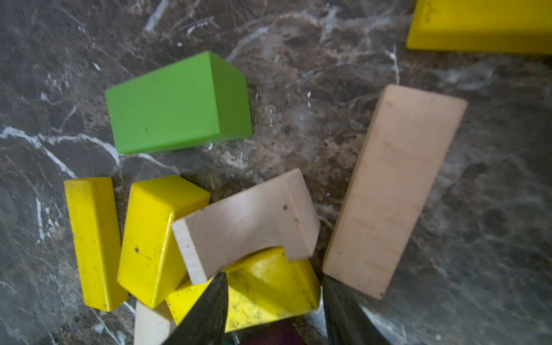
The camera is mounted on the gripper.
* **depth order the surface at (115, 23) vs the plain wooden arch located at (244, 221) - farther:** The surface at (115, 23).
* **depth at the surface at (131, 223):** 9.9 cm.
* **nearer the camera, the surface at (327, 107) or the surface at (98, 87):** The surface at (327, 107).
* **range to the surface at (392, 286):** 8.9 cm.
* **lens-to-surface at (136, 283) distance:** 10.3 cm.
* **Euclidean the surface at (131, 223)–the plain wooden arch located at (244, 221):** 5.8 cm.
